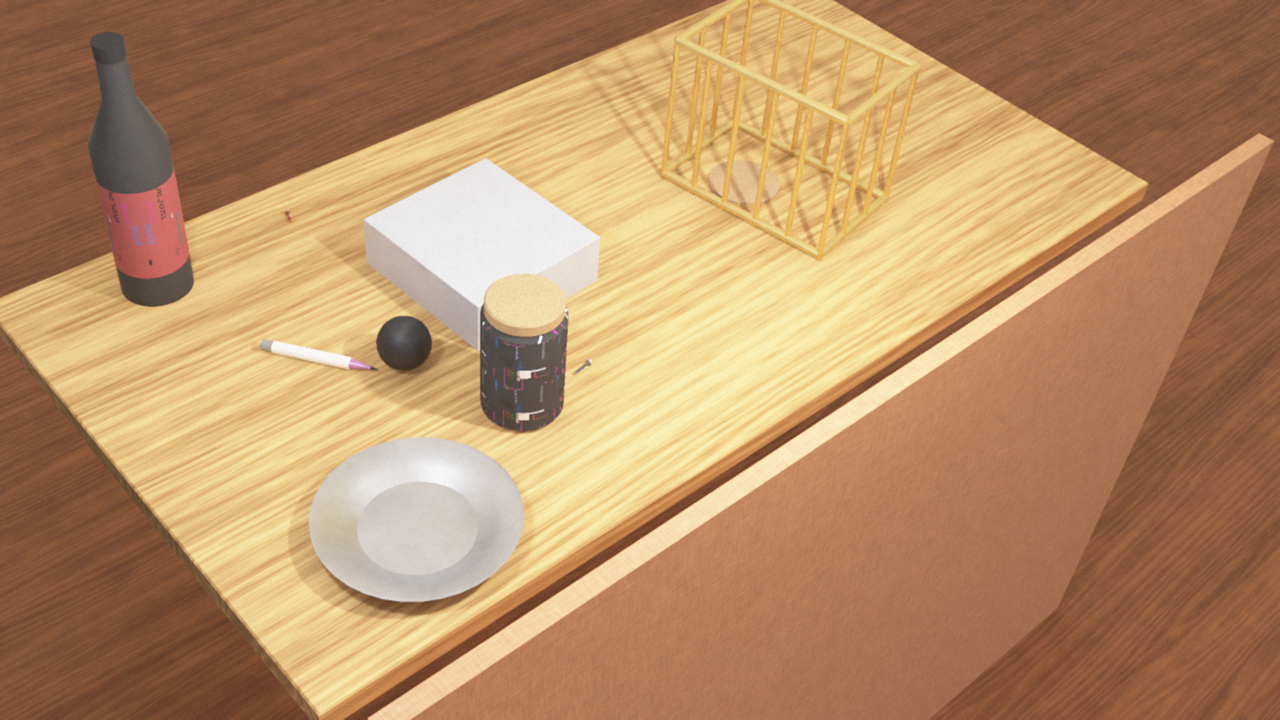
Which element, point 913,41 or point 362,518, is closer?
point 362,518

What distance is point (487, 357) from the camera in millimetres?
1369

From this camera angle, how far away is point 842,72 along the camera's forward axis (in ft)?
5.51

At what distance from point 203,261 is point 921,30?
8.072ft

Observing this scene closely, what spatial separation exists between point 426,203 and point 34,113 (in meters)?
1.86

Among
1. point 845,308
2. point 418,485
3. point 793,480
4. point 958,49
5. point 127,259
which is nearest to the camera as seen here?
point 793,480

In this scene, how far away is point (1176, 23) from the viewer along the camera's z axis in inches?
146.61

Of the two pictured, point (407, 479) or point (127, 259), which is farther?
point (127, 259)

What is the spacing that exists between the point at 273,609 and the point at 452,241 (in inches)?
18.20

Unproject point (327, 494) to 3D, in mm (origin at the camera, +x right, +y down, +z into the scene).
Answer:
(-290, 125, 1324)

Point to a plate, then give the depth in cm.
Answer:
(416, 519), 132.9 cm

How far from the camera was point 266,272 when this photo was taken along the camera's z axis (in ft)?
5.14

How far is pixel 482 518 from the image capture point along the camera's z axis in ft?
4.37

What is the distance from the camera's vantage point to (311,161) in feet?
9.89

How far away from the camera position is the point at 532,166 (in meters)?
1.74

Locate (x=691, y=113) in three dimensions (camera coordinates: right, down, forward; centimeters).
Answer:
(6.2, -29.9, 172.7)

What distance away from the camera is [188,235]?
5.257ft

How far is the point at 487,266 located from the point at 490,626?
0.86 meters

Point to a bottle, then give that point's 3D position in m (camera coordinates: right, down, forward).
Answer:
[137,186], at (-0.496, -0.171, 1.407)
